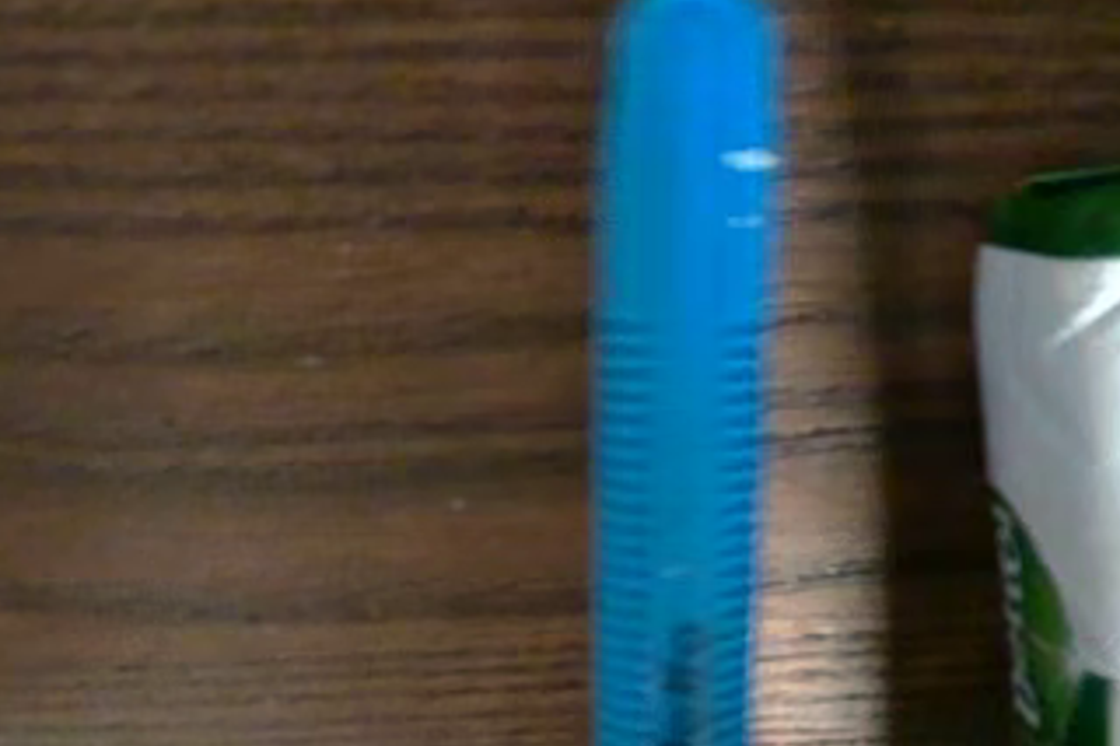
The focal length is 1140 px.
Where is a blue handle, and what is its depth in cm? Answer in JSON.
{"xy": [687, 145], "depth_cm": 6.7}
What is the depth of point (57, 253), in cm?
7.8
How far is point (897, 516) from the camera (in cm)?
8.5
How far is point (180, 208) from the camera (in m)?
0.077
